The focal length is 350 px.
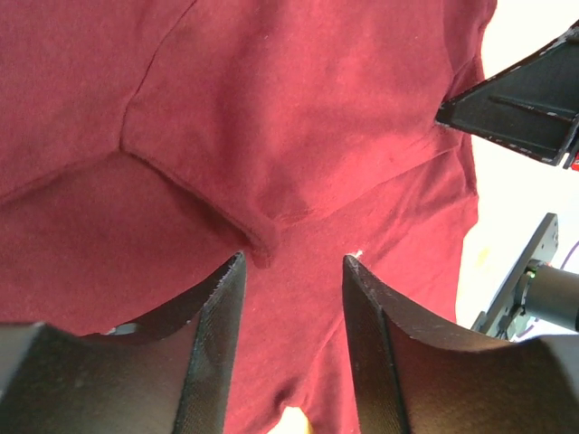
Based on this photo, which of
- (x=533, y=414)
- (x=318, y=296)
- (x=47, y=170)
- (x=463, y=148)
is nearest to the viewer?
(x=533, y=414)

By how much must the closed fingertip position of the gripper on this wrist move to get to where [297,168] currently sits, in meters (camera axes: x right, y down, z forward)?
(0.002, -0.044, 0.011)

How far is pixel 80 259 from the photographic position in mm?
124

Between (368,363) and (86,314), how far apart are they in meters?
0.103

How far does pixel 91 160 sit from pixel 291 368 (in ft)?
0.492

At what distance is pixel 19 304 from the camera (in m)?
0.116

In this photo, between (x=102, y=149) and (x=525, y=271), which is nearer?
(x=102, y=149)

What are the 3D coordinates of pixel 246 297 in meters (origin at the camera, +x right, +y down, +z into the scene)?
(-0.024, 0.038, 0.173)

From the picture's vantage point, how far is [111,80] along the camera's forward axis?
11.9 centimetres

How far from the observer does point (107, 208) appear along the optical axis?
12.6 centimetres

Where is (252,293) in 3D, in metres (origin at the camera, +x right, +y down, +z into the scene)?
(-0.021, 0.037, 0.175)

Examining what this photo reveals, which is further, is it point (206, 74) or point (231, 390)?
point (231, 390)

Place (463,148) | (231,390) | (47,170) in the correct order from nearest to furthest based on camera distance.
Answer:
(47,170) → (231,390) → (463,148)

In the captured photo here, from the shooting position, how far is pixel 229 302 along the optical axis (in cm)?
11.2

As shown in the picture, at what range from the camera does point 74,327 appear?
12.7cm

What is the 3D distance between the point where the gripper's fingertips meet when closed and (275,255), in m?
0.030

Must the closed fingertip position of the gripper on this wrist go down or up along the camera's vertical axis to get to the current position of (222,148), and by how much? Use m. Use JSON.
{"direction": "up", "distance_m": 0.049}

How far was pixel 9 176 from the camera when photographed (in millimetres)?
107

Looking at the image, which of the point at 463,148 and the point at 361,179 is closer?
the point at 361,179

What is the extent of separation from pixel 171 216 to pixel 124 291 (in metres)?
0.034

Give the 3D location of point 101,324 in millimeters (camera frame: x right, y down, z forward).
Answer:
(-74, 40, 133)

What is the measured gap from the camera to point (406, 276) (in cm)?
26.1

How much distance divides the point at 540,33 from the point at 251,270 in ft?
1.149

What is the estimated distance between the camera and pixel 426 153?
236mm

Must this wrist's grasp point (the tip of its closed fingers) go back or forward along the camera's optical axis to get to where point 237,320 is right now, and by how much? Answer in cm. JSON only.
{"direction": "back", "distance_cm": 2.1}

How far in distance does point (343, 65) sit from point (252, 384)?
6.81 inches

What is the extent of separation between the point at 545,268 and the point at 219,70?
1.383 feet
